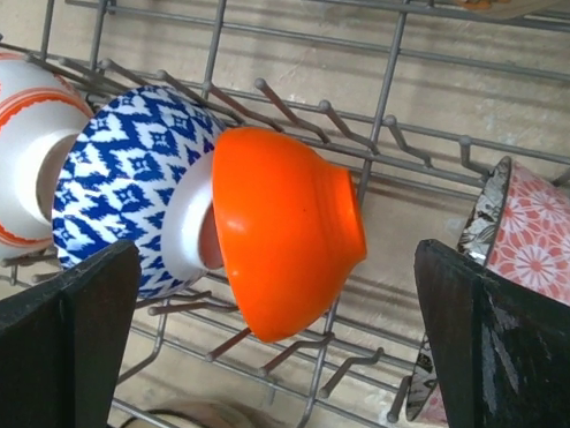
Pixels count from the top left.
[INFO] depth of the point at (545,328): 8 centimeters.
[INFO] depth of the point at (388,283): 32 centimeters.
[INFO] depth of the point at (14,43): 40 centimeters.
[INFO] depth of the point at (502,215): 17 centimeters.
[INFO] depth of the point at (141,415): 28 centimeters.
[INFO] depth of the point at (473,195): 30 centimeters.
